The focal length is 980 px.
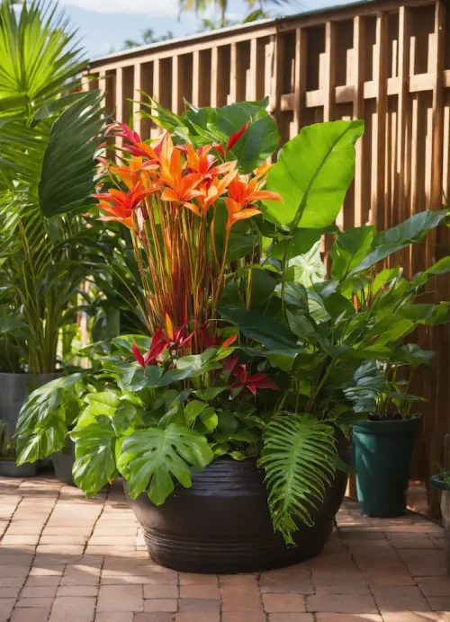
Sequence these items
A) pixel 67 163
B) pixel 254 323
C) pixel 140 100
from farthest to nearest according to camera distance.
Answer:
pixel 140 100
pixel 67 163
pixel 254 323

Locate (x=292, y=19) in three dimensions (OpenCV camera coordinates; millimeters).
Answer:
(335, -1441, 4824)

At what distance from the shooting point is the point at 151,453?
11.2 feet

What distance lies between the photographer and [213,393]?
356cm

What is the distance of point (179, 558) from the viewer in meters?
3.64

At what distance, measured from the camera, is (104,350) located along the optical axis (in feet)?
16.6

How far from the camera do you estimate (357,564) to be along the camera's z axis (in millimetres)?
3734

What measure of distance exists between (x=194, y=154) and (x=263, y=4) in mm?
26247

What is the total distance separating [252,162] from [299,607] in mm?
1656

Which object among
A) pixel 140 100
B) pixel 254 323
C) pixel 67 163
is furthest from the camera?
pixel 140 100

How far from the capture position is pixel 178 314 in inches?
145

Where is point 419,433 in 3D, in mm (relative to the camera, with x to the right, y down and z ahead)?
(893, 563, 4480)

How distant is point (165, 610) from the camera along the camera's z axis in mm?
3262

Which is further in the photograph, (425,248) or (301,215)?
(425,248)

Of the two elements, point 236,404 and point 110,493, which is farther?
point 110,493

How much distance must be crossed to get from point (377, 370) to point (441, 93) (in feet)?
4.19

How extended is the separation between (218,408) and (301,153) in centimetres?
101

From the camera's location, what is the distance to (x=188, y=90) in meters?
5.59

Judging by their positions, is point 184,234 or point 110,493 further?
point 110,493

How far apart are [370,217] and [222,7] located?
83.6 feet

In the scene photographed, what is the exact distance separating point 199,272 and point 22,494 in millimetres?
1796

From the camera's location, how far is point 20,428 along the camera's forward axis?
13.7 feet

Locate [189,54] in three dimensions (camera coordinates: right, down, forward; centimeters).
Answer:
(-20, -145, 552)
